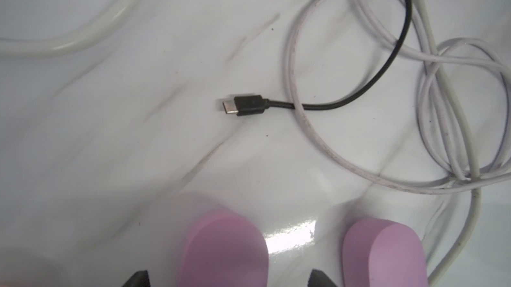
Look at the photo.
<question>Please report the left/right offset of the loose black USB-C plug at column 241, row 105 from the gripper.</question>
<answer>Right 0.6 cm</answer>
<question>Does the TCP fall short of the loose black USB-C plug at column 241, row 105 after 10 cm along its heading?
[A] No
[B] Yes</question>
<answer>A</answer>
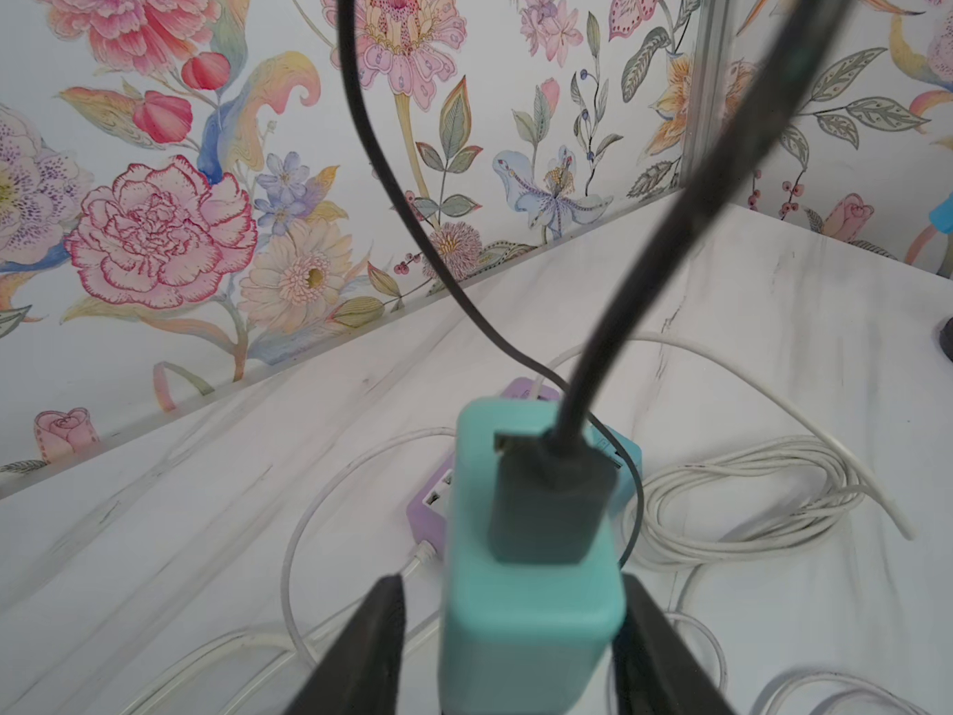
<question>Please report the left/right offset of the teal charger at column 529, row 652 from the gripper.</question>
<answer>Right 0.3 cm</answer>
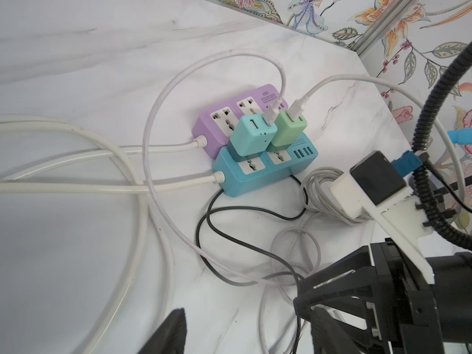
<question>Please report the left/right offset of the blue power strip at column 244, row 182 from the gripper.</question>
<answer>Left 0.6 cm</answer>
